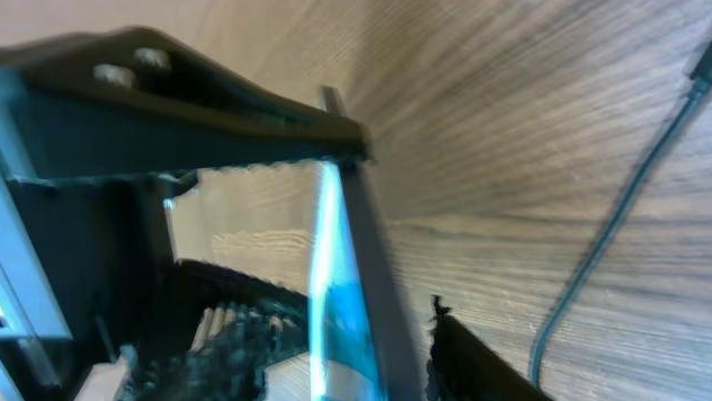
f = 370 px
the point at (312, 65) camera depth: 14.0 inches
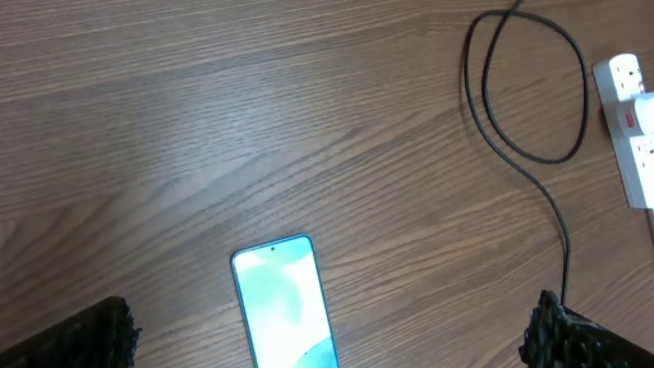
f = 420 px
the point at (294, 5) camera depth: 15.9 inches
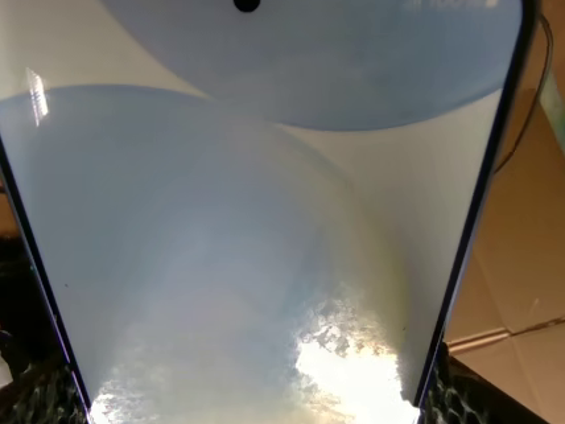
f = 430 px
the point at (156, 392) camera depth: 3.4 inches
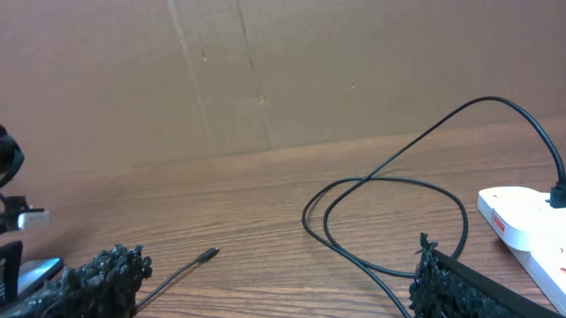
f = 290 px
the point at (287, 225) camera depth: 15.9 inches
